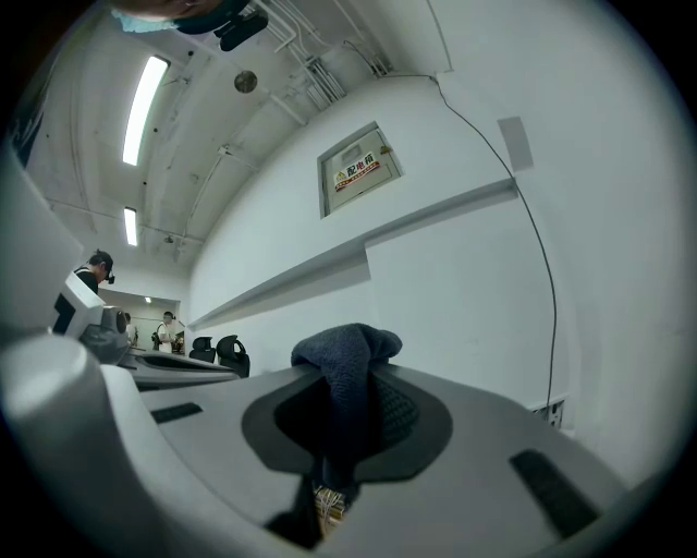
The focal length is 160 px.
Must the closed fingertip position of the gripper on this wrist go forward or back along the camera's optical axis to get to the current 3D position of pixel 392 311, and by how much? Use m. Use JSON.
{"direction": "forward", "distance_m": 0.513}

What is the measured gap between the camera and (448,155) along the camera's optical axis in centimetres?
52.8

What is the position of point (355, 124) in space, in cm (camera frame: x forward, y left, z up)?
(87.3, -2.6, 103.4)

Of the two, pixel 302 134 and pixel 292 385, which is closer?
pixel 292 385

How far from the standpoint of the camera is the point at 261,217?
4.156 ft

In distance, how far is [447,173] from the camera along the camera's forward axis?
523mm

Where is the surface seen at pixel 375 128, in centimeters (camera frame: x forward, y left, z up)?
(82.5, -14.8, 95.1)

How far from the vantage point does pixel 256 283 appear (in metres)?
1.104

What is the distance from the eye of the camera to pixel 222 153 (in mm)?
1263

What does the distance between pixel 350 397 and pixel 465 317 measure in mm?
560

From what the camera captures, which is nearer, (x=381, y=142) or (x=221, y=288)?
(x=381, y=142)

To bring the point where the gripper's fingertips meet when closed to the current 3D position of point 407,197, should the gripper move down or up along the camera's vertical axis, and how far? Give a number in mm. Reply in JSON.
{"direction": "up", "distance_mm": 371}

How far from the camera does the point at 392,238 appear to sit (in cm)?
66.2

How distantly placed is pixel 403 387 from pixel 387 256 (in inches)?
24.67

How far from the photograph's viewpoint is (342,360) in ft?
0.286

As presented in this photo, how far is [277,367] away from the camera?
1.111m

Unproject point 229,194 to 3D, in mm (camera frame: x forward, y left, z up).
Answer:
(1975, 1833, 1251)

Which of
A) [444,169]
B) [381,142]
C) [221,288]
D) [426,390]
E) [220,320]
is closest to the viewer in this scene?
[426,390]

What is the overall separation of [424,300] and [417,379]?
21.47 inches

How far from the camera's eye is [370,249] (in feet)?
2.327

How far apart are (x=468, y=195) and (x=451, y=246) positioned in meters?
0.206

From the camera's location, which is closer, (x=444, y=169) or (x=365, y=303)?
(x=444, y=169)

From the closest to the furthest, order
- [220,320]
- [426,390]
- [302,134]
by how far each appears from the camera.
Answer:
1. [426,390]
2. [302,134]
3. [220,320]

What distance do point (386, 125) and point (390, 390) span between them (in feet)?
3.783

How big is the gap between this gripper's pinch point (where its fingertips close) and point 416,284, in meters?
0.540

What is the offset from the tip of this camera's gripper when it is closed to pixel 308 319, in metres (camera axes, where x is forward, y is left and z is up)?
(0.886, 0.261, -0.208)

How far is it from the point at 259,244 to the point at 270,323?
2.059ft
